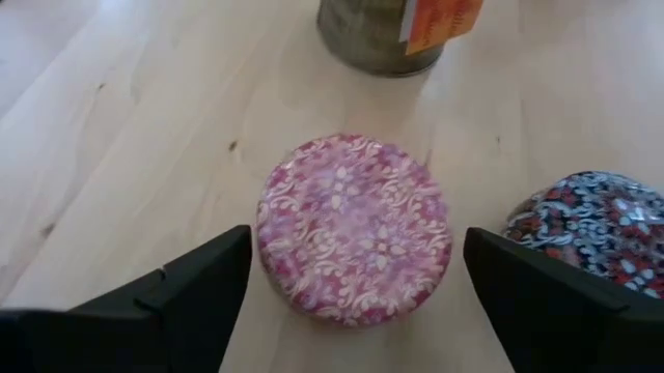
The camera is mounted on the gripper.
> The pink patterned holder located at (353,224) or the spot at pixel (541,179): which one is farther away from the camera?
The spot at pixel (541,179)
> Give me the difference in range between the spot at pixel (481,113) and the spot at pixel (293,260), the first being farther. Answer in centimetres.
8.5 centimetres
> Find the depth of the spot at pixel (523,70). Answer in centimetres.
20.1 centimetres
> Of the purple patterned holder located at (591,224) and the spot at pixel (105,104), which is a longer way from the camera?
The spot at pixel (105,104)
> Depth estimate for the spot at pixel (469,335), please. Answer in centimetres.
13.0 centimetres
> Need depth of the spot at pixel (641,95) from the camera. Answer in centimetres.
20.5 centimetres
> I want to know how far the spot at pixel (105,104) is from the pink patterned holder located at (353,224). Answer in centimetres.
13.3 centimetres
